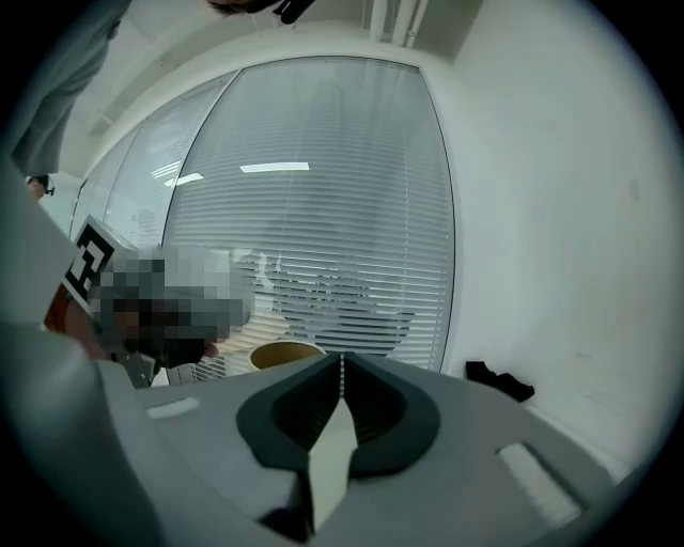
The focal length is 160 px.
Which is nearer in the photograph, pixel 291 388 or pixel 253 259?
pixel 291 388

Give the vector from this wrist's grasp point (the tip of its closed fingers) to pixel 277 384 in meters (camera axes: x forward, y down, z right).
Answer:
(-0.049, -0.006, -0.021)

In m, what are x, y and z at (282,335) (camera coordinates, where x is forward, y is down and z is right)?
(0.471, 0.200, -0.194)

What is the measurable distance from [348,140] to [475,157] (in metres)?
0.49

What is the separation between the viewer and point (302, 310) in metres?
0.48

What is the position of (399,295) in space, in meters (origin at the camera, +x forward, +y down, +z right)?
(0.487, 0.071, 0.172)

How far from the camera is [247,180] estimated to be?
47.2 cm

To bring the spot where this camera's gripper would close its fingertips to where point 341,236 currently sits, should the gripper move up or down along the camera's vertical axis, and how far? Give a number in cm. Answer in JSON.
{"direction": "up", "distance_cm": 16.4}

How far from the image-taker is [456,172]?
0.49 meters

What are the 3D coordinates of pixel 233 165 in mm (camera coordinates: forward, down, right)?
(469, -406, -417)

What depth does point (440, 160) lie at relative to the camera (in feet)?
1.67

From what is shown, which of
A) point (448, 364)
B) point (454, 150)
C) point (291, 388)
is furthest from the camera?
point (454, 150)

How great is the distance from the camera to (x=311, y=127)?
49.0 centimetres

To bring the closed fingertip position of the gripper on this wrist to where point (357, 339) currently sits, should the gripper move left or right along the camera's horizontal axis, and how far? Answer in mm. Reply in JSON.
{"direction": "right", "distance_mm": 48}

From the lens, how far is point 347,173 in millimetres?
494

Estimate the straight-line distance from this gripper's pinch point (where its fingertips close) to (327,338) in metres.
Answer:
0.40

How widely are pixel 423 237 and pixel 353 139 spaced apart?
0.44 metres

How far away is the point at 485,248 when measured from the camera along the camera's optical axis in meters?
0.46

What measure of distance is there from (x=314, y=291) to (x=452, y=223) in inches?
20.75

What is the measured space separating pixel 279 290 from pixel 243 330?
0.19 m

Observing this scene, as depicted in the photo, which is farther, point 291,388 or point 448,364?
point 448,364

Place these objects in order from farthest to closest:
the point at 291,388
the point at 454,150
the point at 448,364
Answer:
the point at 454,150, the point at 448,364, the point at 291,388

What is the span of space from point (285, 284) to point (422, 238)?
462 mm

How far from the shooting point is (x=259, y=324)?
467 mm

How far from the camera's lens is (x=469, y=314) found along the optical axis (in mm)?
456

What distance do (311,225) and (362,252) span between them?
17.9 cm
